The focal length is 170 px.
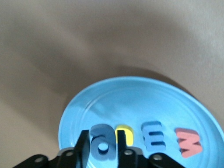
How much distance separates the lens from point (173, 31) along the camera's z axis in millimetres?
167

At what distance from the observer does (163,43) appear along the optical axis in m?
0.173

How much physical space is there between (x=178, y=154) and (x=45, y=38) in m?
0.213

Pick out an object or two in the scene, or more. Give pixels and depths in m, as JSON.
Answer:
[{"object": "dark-blue letter", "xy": [103, 142], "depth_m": 0.147}]

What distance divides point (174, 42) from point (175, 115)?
3.10 inches

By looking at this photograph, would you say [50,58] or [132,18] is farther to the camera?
[50,58]

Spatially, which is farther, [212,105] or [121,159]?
[212,105]

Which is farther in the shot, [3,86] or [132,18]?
[3,86]

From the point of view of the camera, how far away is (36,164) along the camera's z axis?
0.107m

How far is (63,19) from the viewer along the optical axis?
19.3cm

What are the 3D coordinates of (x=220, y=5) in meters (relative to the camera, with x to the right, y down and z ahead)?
(0.099, -0.072, 0.149)

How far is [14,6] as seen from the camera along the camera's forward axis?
0.205 m

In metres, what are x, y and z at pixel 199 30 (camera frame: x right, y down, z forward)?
(0.085, -0.052, 0.160)

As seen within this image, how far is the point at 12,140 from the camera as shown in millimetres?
281

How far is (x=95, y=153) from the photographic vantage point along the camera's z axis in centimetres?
14.9

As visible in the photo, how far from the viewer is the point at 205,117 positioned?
167 millimetres

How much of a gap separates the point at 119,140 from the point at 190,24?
0.416 feet

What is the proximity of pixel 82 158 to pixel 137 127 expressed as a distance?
3.63 inches
